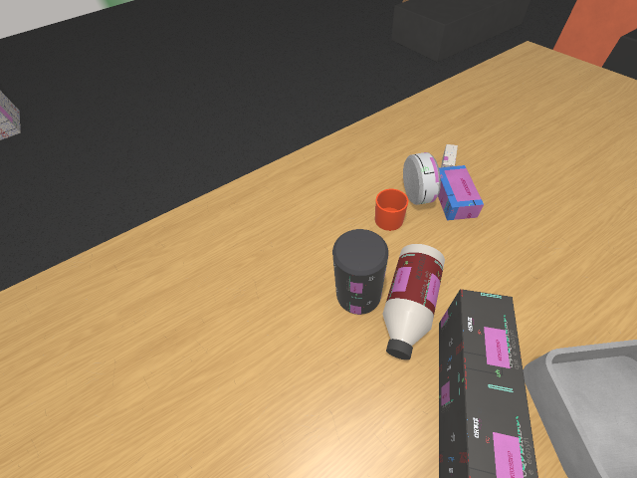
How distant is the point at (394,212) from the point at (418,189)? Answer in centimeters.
6cm.
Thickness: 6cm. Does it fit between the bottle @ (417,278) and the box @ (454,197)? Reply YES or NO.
YES.
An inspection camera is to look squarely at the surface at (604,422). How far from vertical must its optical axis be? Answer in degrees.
0°.
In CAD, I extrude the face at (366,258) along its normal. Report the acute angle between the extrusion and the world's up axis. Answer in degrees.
0°.
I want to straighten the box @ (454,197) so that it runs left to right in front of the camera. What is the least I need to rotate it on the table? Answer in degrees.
87°.
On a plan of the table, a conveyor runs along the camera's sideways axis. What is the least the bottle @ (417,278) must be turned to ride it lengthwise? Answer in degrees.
68°.
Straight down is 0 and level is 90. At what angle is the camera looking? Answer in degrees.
36°.
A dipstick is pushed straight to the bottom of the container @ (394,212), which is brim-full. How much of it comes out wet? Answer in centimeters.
4cm.
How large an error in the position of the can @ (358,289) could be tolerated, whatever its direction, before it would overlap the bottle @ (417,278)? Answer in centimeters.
1cm.
